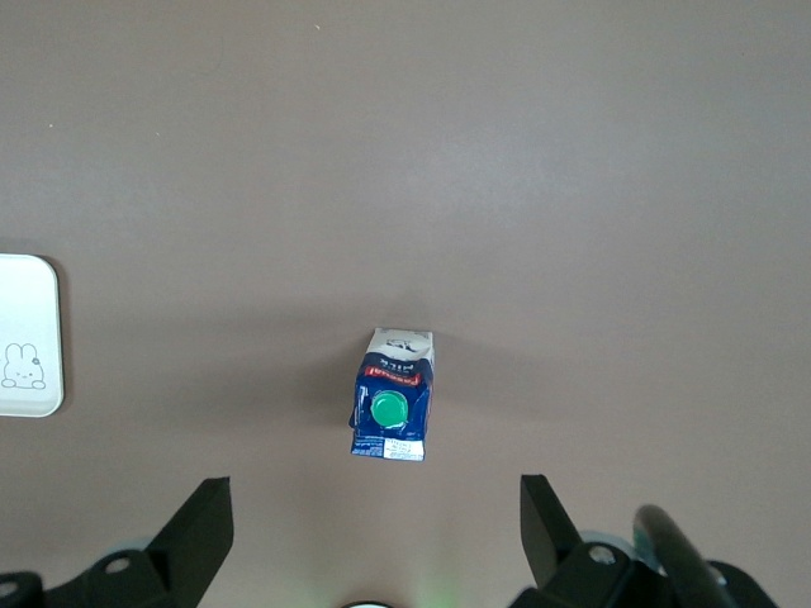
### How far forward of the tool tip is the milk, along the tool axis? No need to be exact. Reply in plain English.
In the gripper's forward direction, the gap from the tips to the milk measures 27 cm.

